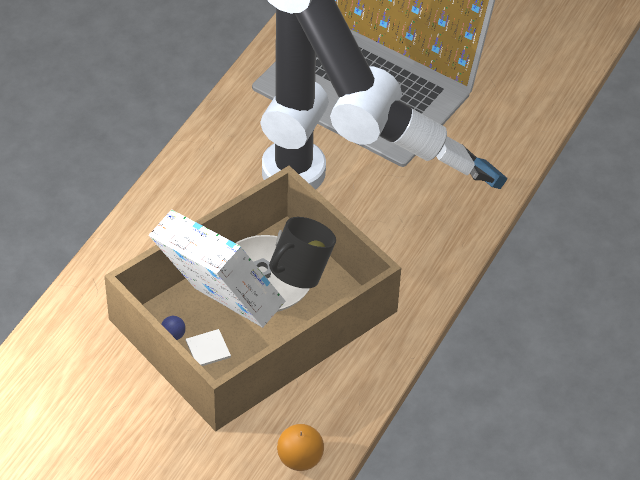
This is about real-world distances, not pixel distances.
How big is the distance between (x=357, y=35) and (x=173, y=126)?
945 millimetres

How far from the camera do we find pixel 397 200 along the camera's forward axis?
3.377 metres

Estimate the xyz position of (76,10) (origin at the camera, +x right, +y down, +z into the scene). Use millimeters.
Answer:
(-623, -587, 4721)

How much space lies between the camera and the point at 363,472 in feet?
12.601

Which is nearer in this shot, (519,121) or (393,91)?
(393,91)

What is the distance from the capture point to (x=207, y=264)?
117.28 inches

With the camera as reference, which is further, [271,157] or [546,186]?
[546,186]

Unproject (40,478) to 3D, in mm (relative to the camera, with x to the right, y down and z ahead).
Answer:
(-450, 384, 2974)

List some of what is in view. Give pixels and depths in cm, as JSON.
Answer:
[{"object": "mug", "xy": [301, 255], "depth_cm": 310.8}, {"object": "box", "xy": [217, 268], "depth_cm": 296.1}]

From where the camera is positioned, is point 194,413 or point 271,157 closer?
point 194,413

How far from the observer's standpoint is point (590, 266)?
4.214 m

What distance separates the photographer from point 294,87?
3.194 metres

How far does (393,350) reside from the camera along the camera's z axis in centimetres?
315.6

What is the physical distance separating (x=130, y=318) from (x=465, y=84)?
2.822 ft

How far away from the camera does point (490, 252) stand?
10.833 feet

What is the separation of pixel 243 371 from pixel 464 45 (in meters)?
0.878

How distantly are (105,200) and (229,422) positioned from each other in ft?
4.468

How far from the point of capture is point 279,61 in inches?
124.67
